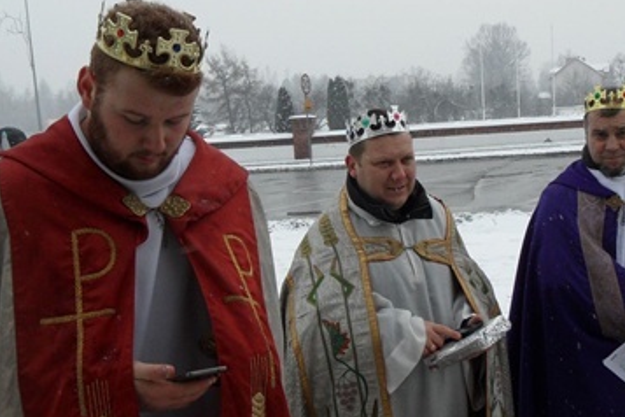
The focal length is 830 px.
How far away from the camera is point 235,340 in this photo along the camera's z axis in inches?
77.7

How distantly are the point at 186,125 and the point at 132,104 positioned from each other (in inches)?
6.1

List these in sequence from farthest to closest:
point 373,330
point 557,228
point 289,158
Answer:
point 289,158
point 557,228
point 373,330

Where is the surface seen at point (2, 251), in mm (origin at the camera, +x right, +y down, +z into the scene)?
(-658, 93, 1814)

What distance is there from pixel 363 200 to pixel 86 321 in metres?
1.53

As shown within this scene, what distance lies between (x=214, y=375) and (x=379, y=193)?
1.44 meters

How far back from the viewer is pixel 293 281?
10.5 ft

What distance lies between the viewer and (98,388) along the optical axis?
181 cm

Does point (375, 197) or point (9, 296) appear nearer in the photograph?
point (9, 296)

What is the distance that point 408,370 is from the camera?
291 cm

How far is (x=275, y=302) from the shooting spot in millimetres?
2301

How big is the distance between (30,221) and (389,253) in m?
1.58

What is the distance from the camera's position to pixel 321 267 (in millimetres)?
3111

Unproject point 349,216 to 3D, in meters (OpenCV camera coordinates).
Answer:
(0.14, 0.03, 3.19)

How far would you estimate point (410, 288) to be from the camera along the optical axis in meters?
3.13

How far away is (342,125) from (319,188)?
1662cm

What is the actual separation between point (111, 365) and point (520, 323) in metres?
2.24

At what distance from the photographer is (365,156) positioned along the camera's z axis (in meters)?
3.14

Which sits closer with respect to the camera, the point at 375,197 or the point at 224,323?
the point at 224,323

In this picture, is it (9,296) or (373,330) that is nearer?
(9,296)

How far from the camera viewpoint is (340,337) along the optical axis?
3.00 meters

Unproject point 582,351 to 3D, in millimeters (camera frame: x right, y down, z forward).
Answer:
(1124, 594, 3363)

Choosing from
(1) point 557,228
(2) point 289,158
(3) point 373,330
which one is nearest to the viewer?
(3) point 373,330
